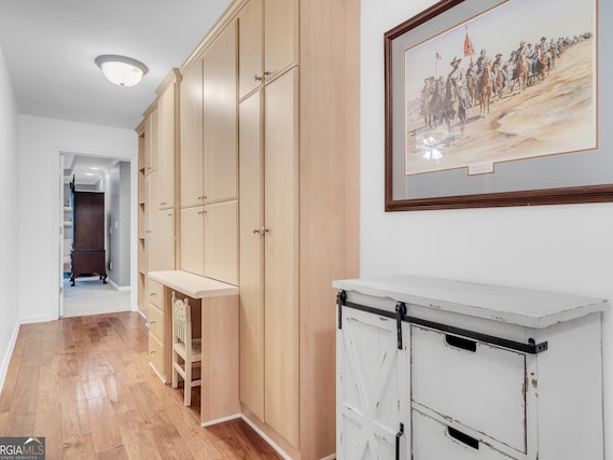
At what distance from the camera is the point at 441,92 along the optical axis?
61.8 inches

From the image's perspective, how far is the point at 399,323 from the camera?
127cm

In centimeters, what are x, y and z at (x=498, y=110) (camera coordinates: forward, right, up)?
(136, 68, 42)

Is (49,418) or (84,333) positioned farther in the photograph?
(84,333)

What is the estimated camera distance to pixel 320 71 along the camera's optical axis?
6.17 feet

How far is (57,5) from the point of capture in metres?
2.55

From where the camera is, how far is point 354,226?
2.00m

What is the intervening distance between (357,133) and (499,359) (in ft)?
4.40

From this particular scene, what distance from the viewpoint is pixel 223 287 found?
7.92 ft

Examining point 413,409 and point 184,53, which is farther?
point 184,53

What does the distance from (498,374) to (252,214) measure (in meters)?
1.53

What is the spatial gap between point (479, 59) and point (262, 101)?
1110 millimetres

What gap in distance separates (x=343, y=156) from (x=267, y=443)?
1.58m

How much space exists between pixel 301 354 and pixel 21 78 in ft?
12.6

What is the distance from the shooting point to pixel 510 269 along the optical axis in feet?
4.36

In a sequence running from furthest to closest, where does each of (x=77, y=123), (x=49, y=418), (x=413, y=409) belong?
1. (x=77, y=123)
2. (x=49, y=418)
3. (x=413, y=409)

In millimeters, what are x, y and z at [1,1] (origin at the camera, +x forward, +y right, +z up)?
(2497, -1885, 1415)

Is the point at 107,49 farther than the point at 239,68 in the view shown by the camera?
Yes

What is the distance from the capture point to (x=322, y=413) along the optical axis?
191 cm

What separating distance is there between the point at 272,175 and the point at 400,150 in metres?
0.66

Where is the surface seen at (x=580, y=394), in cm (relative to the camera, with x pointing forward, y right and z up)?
(101, 72, -43)

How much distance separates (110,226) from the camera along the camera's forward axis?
8.62 meters

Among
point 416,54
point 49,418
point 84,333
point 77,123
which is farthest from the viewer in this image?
point 77,123
